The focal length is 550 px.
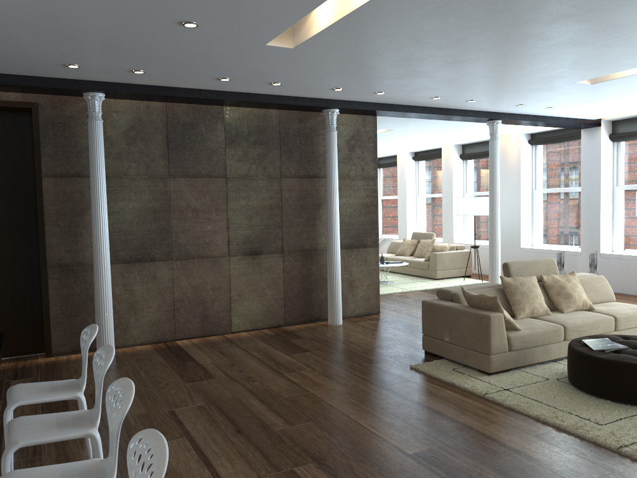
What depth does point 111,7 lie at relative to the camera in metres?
3.76

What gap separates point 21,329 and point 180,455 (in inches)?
141

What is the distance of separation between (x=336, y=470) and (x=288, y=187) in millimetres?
4575

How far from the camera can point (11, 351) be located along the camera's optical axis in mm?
6180

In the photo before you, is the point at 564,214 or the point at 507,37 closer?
the point at 507,37

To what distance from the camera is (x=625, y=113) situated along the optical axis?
8.93m

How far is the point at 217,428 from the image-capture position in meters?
4.06

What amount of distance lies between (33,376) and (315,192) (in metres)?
4.03

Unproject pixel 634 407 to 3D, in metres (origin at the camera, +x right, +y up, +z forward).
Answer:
(2.42, -1.29, 4.22)

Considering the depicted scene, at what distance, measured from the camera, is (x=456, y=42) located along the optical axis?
4763mm

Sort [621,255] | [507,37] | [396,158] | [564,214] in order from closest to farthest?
[507,37] < [621,255] < [564,214] < [396,158]

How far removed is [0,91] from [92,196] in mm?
1420

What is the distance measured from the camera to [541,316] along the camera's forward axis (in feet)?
19.3

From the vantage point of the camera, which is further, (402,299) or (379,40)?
(402,299)

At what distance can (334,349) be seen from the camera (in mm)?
6218

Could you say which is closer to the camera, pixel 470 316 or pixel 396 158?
pixel 470 316

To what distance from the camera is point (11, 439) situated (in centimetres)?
284

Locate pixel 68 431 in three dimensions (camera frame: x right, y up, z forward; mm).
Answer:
(-1340, -1033, 2960)

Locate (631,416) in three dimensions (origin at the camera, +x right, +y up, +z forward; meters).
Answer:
(2.31, -1.31, 4.07)

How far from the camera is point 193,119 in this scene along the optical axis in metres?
6.77

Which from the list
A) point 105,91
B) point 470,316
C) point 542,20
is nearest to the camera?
point 542,20

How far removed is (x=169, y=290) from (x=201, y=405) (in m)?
2.46

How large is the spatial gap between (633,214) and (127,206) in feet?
27.1
